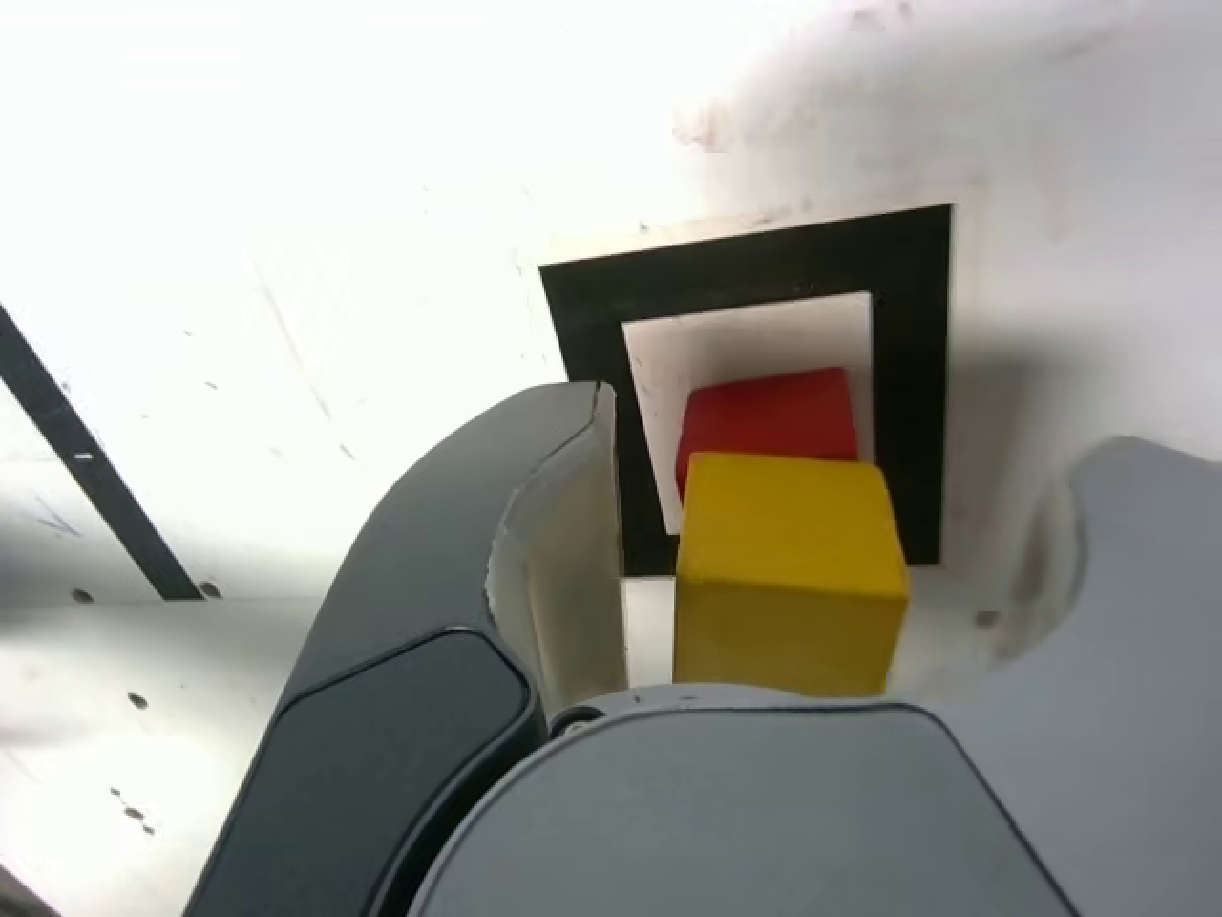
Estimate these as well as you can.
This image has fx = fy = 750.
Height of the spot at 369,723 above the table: 14.0 cm
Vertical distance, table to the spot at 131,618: 0.0 cm
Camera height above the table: 17.7 cm
